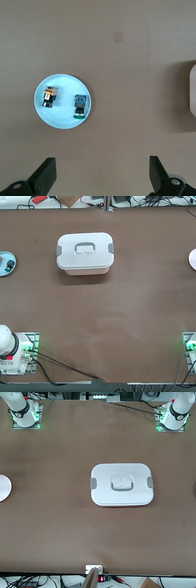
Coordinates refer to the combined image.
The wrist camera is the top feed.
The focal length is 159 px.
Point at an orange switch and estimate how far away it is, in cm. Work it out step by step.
Position in the image: (50, 96)
Edges: (48, 107), (51, 87)
Span in pixels = √((51 - 48)² + (107 - 87)²) = 20 px
Physical span ≈ 6.3 cm
Depth = focal length × physical span / span in pixels = 159 × 6.3 / 20 = 50.1 cm
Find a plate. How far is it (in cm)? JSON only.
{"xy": [63, 119], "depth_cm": 54.1}
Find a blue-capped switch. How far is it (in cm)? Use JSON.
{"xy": [80, 107], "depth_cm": 50.9}
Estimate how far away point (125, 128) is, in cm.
56.3
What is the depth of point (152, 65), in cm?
51.8
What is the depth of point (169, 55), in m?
0.513
